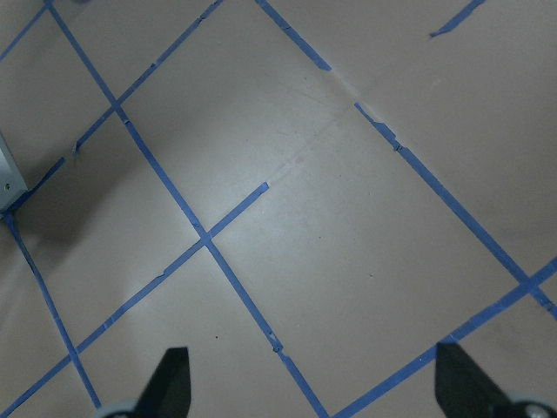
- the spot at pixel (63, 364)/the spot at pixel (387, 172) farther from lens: spot at pixel (63, 364)
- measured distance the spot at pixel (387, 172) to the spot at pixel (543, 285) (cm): 17.7
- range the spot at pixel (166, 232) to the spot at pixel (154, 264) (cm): 4.3
